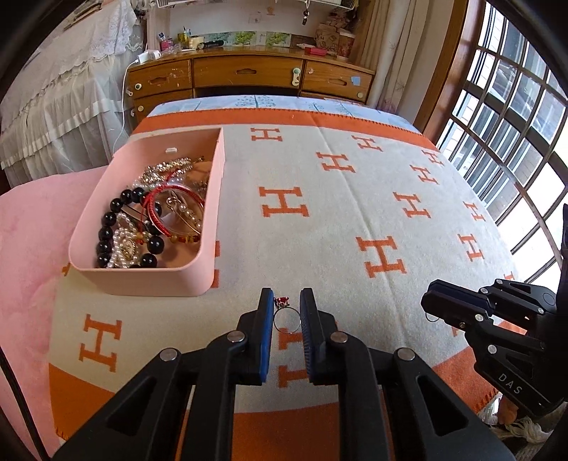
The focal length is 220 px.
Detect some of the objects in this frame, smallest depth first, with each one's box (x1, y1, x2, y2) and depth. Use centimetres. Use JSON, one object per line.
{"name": "pink plastic box", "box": [69, 128, 225, 296], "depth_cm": 12.5}
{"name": "red bangle bracelet", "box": [142, 184, 204, 237], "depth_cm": 15.4}
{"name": "black bead bracelet", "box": [96, 187, 165, 268], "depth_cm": 15.5}
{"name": "pearl necklace", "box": [106, 212, 152, 268], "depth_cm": 16.0}
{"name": "wooden desk", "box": [128, 46, 374, 122], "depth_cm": 72.9}

